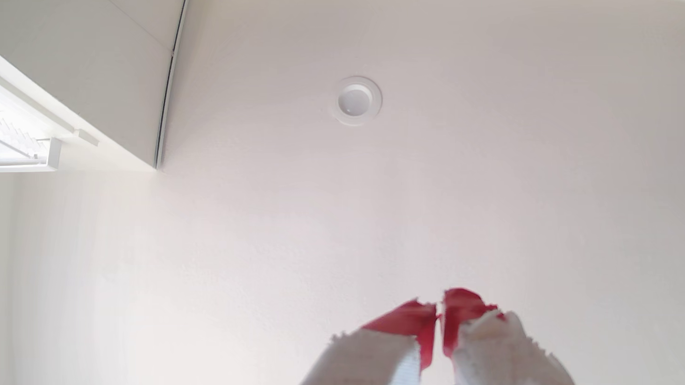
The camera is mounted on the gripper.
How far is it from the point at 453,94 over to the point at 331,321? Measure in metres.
around 0.70 m
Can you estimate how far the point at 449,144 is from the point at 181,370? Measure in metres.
around 0.99 m
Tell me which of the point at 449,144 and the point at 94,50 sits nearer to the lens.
the point at 94,50
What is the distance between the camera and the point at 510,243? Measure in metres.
around 1.47 m
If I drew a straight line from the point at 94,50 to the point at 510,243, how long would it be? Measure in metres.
around 1.19 m
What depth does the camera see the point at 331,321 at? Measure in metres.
around 1.49 m
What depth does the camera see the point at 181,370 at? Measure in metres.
around 1.51 m
